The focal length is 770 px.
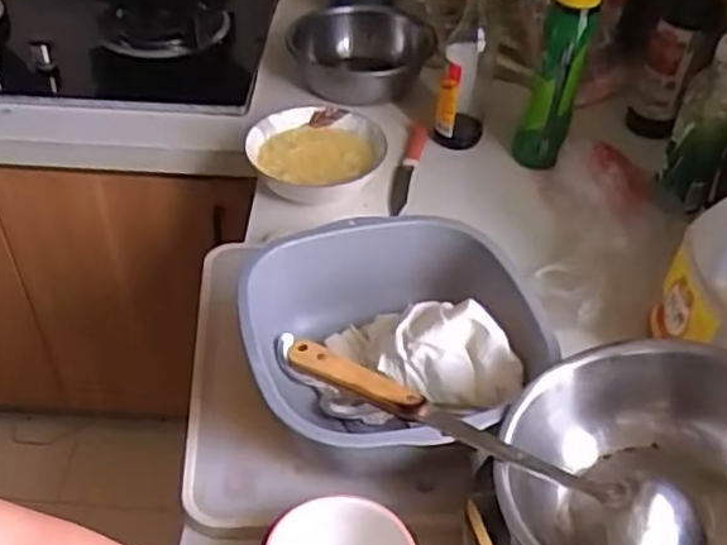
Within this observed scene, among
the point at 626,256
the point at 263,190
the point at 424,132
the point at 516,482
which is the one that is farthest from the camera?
the point at 424,132

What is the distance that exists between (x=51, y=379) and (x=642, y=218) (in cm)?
107.5

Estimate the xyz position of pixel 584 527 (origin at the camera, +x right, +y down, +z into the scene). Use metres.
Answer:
(0.177, 0.205, 0.616)

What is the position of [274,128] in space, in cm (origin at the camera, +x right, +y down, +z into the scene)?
(-11.6, -18.6, 101.2)

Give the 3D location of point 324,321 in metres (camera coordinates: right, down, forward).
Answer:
(-0.040, 0.051, 0.782)

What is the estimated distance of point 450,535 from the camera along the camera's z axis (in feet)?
2.17

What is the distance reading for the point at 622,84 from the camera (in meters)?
1.18

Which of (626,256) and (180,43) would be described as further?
(180,43)

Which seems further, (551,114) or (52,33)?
(52,33)

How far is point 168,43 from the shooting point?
1.18 meters

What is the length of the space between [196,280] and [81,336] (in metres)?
0.28

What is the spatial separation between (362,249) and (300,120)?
0.34 m

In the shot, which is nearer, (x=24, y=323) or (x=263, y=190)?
(x=263, y=190)

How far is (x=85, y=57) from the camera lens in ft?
3.81

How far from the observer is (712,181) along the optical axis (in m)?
0.95

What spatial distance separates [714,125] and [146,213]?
0.77 meters

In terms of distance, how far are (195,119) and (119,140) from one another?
11.0 centimetres

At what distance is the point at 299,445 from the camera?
0.69 metres

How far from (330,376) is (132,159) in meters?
0.59

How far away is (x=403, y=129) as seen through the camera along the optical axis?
3.682ft

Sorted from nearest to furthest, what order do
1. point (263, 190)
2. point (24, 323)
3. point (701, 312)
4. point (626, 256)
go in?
point (701, 312)
point (626, 256)
point (263, 190)
point (24, 323)

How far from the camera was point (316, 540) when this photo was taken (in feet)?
1.93

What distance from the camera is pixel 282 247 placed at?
741 millimetres
